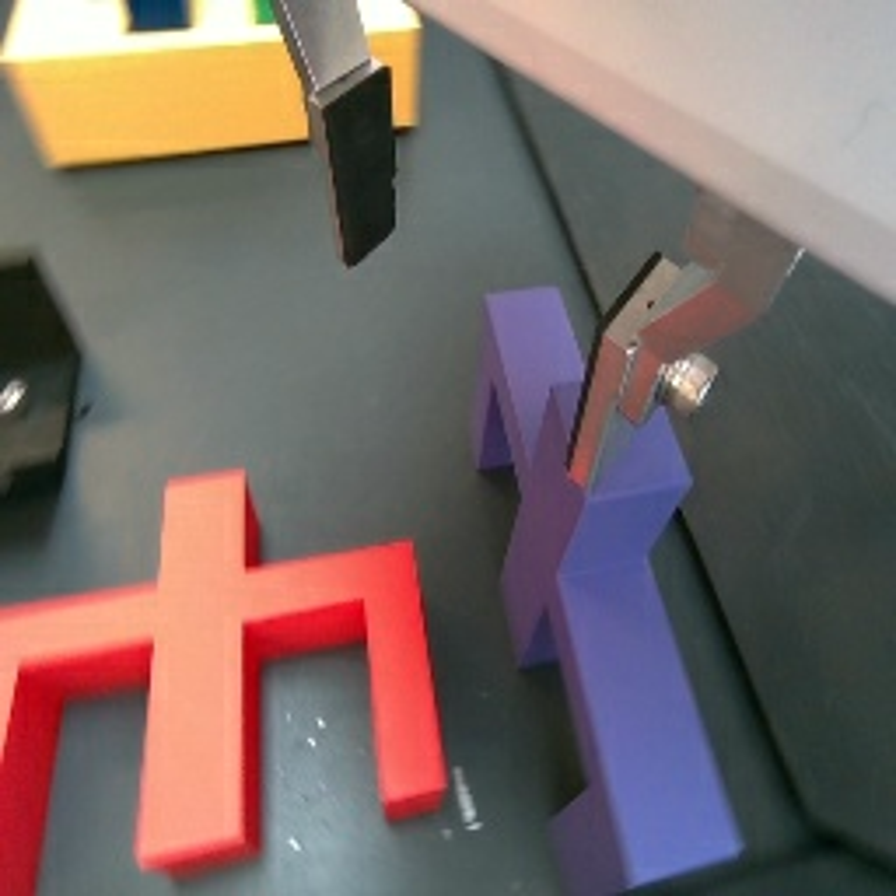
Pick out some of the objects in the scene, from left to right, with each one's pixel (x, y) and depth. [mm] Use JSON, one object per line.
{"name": "black plastic part", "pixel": [40, 351], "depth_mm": 264}
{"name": "yellow box", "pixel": [89, 89], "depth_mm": 314}
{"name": "red plastic block", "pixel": [201, 635], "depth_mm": 189}
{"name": "black plastic part", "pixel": [351, 120], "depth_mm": 143}
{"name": "purple plastic block", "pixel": [579, 586], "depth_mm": 165}

